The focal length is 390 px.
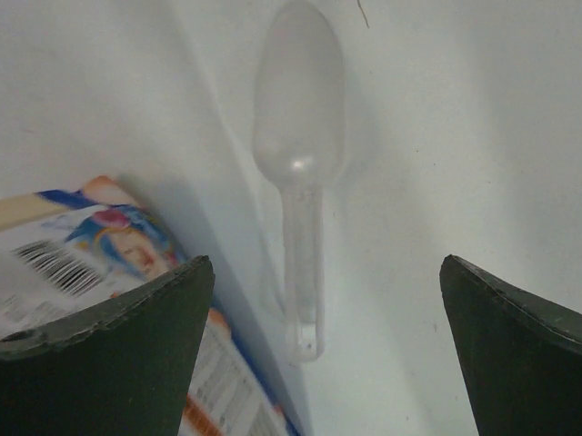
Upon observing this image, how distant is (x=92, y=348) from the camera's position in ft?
0.255

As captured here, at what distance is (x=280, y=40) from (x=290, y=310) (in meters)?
0.189

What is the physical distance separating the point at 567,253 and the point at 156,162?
0.957ft

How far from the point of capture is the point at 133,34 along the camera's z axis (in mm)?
296

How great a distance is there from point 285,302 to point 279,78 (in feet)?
0.523

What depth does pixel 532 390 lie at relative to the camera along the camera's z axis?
0.079 meters

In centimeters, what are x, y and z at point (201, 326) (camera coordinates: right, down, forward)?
(-3.1, 3.8, 14.1)

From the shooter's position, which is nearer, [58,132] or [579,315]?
[579,315]

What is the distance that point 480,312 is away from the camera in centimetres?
10.7

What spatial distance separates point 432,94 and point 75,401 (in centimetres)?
23.6

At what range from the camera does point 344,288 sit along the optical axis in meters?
0.276

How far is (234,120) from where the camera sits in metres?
0.282

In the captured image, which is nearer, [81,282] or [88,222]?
[81,282]

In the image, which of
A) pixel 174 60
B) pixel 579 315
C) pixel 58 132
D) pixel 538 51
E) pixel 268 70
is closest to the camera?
pixel 579 315

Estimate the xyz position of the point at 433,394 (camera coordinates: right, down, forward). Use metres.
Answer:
(0.101, 0.126, 0.268)

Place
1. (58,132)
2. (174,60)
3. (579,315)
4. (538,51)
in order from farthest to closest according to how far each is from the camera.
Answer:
(58,132), (174,60), (538,51), (579,315)

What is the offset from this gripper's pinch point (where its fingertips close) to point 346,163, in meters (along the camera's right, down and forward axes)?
(0.024, -0.054, 0.113)

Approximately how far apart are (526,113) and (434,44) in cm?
7.1

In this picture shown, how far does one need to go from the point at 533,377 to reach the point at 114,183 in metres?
0.297

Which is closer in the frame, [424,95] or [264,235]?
[424,95]

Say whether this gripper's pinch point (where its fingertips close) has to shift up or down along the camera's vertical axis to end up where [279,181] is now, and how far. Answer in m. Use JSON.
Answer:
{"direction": "up", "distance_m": 0.043}

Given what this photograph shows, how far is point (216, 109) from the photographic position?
0.935ft

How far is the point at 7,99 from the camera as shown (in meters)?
0.341

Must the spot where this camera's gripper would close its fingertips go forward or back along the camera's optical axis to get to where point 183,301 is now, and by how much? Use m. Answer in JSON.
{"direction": "back", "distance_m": 0.026}

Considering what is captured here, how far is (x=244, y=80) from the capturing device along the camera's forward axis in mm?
276

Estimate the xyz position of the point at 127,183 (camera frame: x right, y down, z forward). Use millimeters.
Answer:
(-127, -27, 318)

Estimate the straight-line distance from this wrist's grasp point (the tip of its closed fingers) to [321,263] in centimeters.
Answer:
12.9
